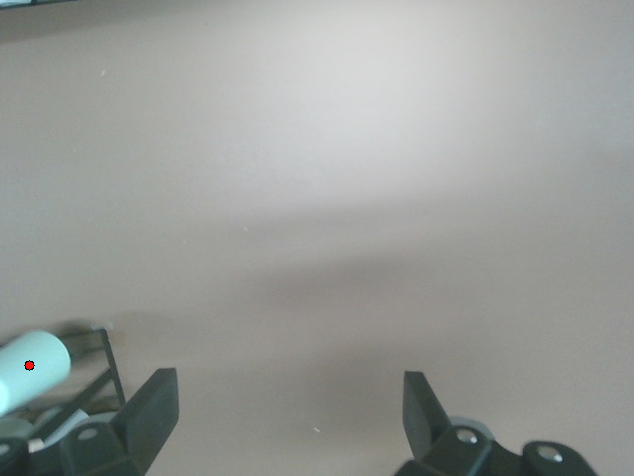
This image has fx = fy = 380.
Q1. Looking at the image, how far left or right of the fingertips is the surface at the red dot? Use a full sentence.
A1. Seen from the wrist camera, the surface at the red dot is offset from the fingertips by 32.6 cm to the left.

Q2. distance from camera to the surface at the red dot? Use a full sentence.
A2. Seen from the camera, the surface at the red dot lies at a depth of 44.4 cm.

